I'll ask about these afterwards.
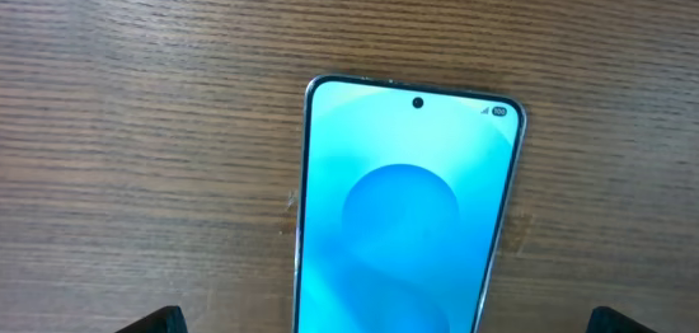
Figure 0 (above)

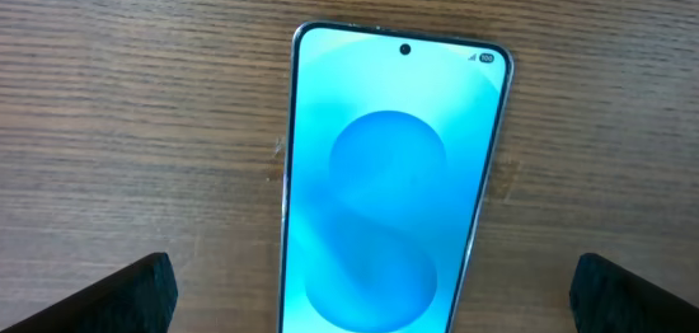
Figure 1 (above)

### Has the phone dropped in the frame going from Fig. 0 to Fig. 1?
No.

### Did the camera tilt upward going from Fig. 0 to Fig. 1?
No.

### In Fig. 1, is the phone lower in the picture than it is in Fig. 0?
No.

